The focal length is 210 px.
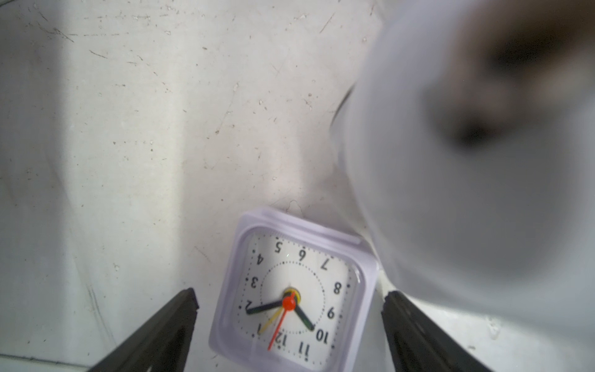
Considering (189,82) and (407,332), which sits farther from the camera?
(189,82)

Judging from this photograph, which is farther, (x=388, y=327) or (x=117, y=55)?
(x=117, y=55)

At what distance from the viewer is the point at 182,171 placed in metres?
0.13

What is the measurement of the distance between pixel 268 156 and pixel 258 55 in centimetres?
5.7

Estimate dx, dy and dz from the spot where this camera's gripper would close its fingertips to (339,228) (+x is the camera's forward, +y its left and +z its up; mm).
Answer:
(15, -25, 28)

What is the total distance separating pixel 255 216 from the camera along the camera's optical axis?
94mm

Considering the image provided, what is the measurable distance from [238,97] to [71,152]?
138mm

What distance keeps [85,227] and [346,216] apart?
182mm

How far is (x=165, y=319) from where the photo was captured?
0.07m

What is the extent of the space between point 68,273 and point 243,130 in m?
0.17

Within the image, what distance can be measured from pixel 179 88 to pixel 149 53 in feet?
0.12

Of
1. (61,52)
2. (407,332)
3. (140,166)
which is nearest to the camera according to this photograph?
(407,332)

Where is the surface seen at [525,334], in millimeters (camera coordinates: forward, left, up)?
(91, -102, -62)

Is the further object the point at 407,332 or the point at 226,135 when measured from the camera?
the point at 226,135

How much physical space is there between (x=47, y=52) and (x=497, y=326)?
13.13 inches

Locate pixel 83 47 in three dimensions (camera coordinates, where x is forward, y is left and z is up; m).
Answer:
(0.156, 0.157, 0.095)

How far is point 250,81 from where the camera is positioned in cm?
12.4

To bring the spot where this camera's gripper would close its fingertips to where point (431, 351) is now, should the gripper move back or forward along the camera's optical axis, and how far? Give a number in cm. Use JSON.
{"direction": "back", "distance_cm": 2.6}

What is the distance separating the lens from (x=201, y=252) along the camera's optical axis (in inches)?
5.05

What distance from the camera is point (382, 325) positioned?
10.5cm

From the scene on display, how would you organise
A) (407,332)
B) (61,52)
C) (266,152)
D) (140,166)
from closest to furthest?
(407,332) < (266,152) < (140,166) < (61,52)

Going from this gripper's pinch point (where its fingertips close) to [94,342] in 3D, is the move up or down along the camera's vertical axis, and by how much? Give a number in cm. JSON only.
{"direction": "down", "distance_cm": 5.4}

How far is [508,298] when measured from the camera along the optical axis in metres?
0.09

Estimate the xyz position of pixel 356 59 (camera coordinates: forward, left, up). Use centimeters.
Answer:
(11.0, -3.4, 6.1)

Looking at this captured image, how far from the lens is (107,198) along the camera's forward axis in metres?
0.15

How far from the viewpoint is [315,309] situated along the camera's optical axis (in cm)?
9.1

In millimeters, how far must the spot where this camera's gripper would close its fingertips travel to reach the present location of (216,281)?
55
